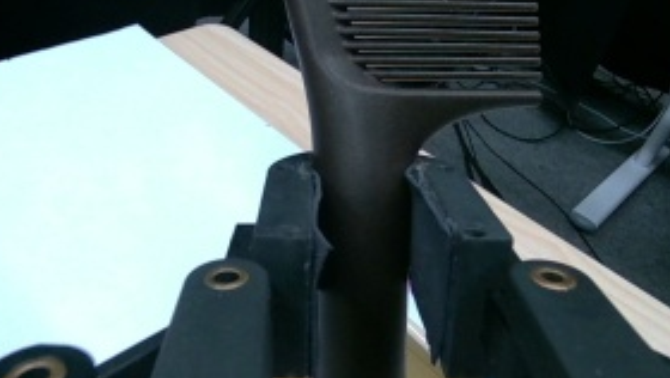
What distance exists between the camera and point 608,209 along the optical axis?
1304mm

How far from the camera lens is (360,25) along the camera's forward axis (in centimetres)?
8.9

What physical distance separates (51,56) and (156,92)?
0.10 m

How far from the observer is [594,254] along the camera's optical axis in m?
1.22

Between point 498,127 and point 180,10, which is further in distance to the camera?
point 498,127

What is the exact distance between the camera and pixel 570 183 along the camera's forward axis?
55.07 inches

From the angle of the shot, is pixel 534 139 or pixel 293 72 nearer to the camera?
pixel 293 72

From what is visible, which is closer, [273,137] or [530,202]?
[273,137]

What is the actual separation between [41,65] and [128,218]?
0.648ft

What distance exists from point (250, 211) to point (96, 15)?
81.9 cm

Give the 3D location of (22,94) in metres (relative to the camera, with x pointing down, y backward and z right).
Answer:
(-0.073, -0.389, -0.241)

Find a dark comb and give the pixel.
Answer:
[374,132]

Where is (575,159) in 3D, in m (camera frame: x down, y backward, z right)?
(-0.086, -1.481, 0.676)

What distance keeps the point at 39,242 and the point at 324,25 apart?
272mm

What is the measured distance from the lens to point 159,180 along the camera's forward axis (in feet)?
1.12

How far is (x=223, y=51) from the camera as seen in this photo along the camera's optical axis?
19.88 inches

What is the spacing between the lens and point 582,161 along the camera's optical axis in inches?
57.94

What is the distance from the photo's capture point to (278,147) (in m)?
0.38
